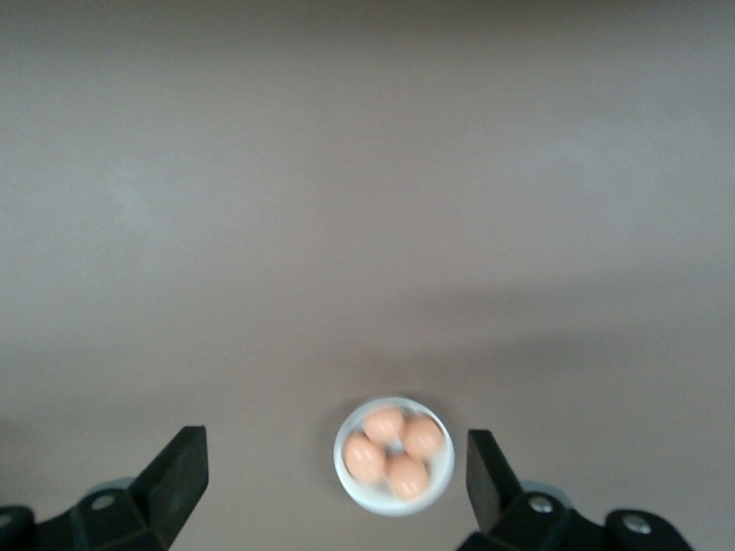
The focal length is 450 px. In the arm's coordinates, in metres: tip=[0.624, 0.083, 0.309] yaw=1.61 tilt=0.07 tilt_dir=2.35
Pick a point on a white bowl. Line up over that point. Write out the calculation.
White bowl: at (379, 499)
Where the gripper would land: (341, 314)
Gap right in the image ≈ 0.035 m
Gap up in the image ≈ -0.189 m
Image right, in the arm's axes = (cos(yaw), sin(yaw)) = (cos(1.61), sin(1.61)) = (-0.039, 0.999)
Image up, in the arm's axes = (-sin(yaw), cos(yaw)) = (-0.999, -0.039)
Move = gap right · image right + gap up · image up = 0.035 · (-0.039, 0.999) + (-0.189) · (-0.999, -0.039) = (0.187, 0.042) m
Goal = tip + move = (0.624, 0.083) + (0.187, 0.042) = (0.811, 0.125) m
Length of the move = √(0.187² + 0.042²) = 0.192 m
Lined up already (within 0.02 m)? 0.192 ≥ 0.02, so no
